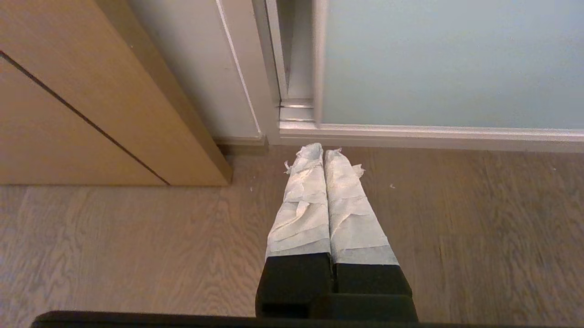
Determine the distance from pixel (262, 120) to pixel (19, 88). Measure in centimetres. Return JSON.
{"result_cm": 42.2}
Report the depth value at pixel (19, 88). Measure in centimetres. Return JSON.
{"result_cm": 41.2}
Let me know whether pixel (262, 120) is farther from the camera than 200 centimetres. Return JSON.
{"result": false}
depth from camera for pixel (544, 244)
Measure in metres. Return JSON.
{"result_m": 0.670}
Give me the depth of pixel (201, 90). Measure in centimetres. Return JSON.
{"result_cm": 58.1}
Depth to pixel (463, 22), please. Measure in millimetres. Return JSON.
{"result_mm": 449}
